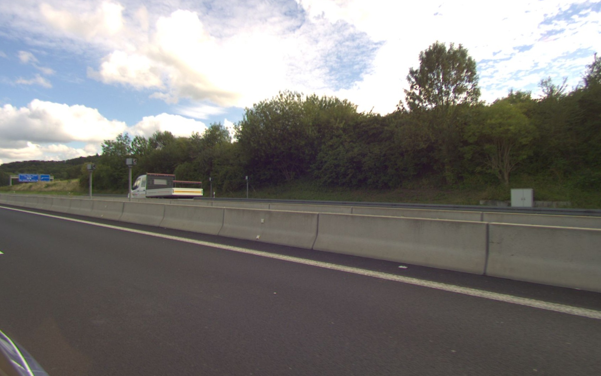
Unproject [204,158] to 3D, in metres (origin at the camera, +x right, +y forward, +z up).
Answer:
(-12.52, 46.55, 3.78)

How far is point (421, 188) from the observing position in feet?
91.6

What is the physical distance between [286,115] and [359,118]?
7455 mm

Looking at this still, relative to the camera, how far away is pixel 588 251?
4.84 meters

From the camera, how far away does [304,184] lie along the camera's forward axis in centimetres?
3586

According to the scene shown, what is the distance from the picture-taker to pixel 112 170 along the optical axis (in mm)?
63643

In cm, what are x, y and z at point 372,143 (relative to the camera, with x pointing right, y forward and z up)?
(660, 3221, 398)

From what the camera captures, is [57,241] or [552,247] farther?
[57,241]

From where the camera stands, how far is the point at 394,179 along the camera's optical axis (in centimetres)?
2926

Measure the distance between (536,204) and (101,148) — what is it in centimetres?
6732

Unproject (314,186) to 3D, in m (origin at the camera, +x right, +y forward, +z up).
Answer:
(1.38, 34.65, 0.12)

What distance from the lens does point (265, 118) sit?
35667 mm

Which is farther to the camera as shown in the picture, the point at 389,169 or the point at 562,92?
the point at 389,169

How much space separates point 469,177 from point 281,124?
1781cm

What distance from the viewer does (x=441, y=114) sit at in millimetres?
26178

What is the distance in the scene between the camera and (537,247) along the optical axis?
5.21 m

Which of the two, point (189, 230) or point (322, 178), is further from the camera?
point (322, 178)

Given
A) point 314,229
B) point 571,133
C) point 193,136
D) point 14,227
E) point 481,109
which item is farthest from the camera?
point 193,136

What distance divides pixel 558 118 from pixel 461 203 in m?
7.58

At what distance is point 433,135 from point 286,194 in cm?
1590

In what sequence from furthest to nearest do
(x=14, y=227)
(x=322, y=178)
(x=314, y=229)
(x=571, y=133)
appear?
(x=322, y=178)
(x=571, y=133)
(x=14, y=227)
(x=314, y=229)

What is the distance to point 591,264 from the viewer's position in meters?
4.79

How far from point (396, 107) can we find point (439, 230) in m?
23.3
